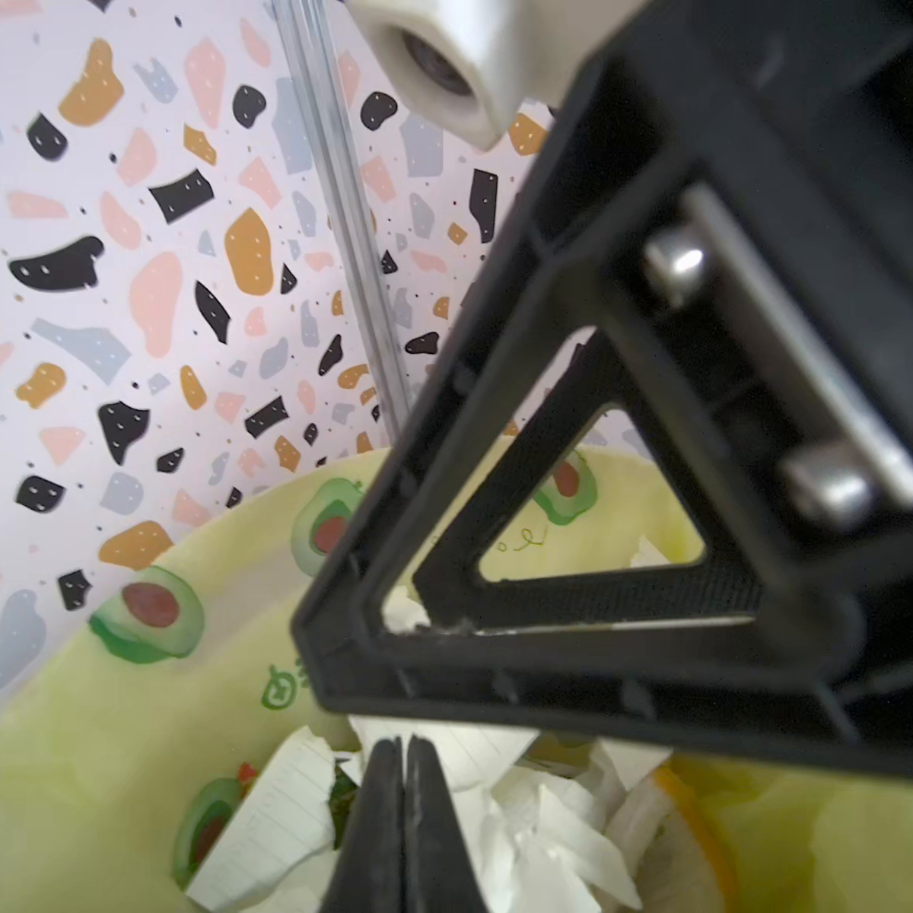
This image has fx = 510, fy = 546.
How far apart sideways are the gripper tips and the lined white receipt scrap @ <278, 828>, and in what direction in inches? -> left 2.2 inches
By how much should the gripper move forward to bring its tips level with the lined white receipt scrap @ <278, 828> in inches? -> roughly 2.6 inches
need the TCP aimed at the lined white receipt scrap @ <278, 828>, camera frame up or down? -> down
